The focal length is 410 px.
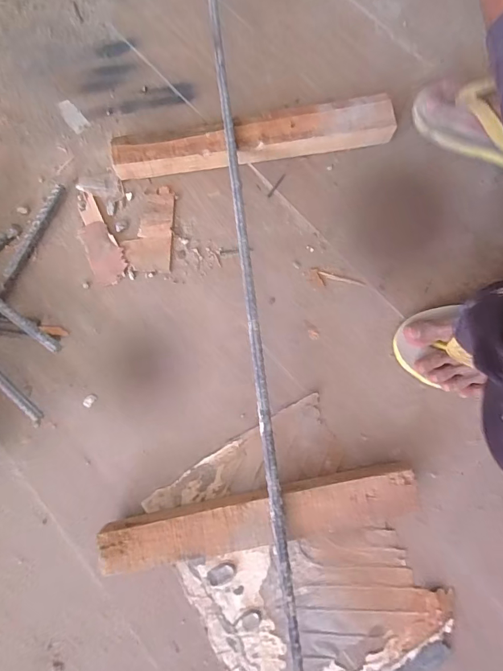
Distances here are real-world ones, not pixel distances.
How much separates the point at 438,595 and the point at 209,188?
53.3 cm

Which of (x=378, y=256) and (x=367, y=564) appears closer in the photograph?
(x=367, y=564)

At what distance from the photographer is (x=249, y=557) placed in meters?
0.453

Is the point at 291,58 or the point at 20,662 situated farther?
the point at 291,58

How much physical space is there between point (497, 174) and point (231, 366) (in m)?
0.429

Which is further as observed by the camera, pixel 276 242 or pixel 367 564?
pixel 276 242

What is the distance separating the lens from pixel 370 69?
55.6cm

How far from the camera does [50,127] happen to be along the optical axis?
1.779 ft

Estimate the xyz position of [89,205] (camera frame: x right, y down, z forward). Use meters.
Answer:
(-0.211, -0.171, 0.515)

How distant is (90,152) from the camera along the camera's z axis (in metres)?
0.531

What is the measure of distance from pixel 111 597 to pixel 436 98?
689mm

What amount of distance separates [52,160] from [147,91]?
0.544 feet

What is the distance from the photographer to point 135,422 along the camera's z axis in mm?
479

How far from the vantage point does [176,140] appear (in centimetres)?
49.4

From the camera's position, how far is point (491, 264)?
50.2 cm

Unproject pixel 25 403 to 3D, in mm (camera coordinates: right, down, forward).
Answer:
(-248, 72, 455)

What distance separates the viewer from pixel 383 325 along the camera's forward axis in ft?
1.620

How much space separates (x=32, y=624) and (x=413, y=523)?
417mm

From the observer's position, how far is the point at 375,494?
43.3 cm

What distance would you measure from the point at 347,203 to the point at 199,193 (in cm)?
19.6

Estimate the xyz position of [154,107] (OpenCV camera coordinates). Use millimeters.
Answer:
(-137, -324, 546)
